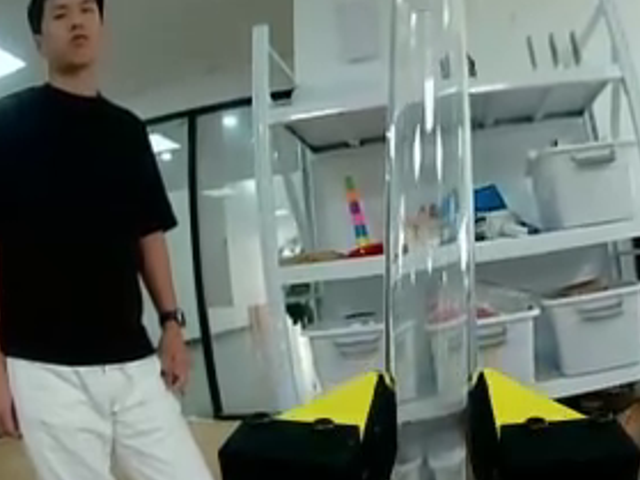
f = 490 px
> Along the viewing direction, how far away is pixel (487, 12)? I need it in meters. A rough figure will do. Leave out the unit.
1.8
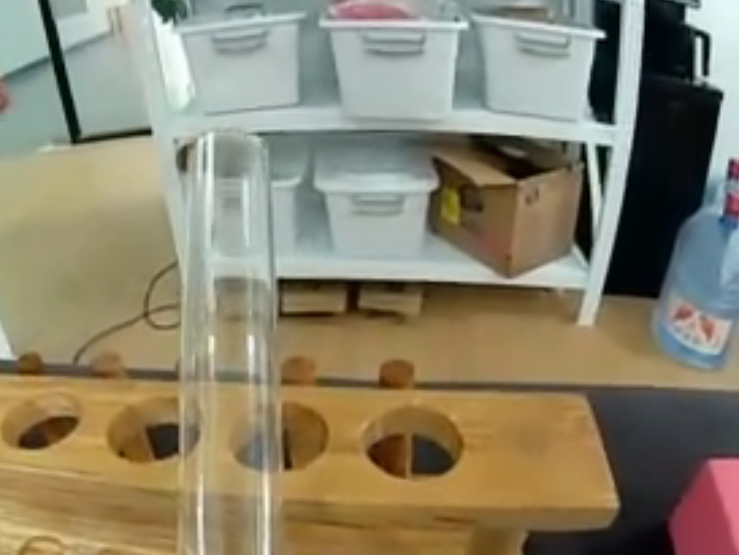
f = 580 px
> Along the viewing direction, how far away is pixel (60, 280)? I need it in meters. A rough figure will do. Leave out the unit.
1.8
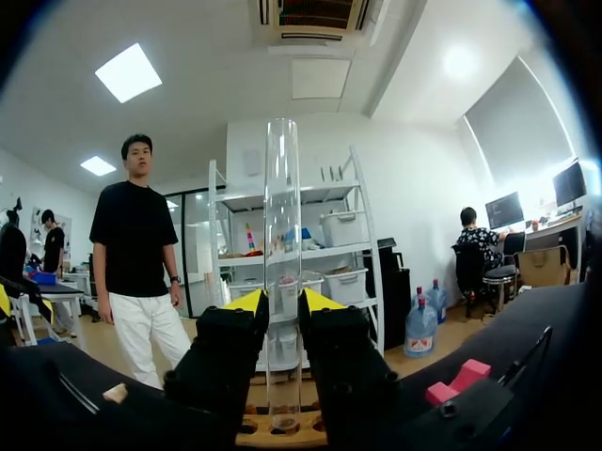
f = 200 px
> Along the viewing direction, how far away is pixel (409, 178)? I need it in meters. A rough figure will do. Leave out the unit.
1.9
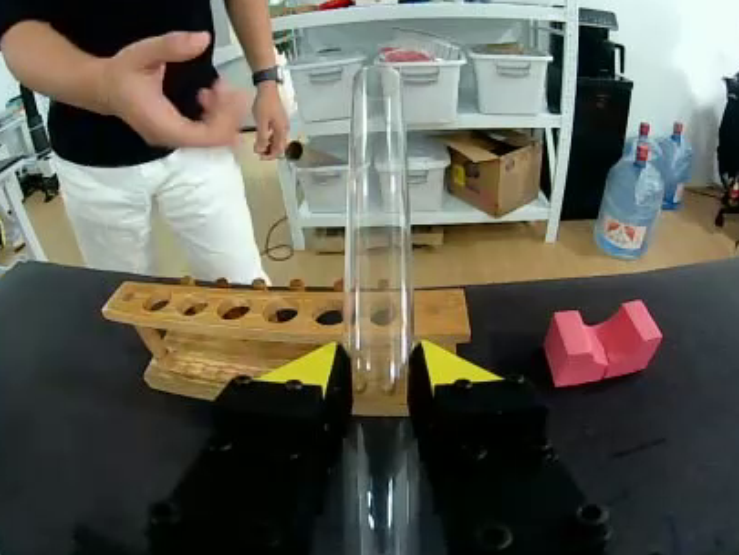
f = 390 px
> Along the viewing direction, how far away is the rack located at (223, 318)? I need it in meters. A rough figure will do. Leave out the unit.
0.2
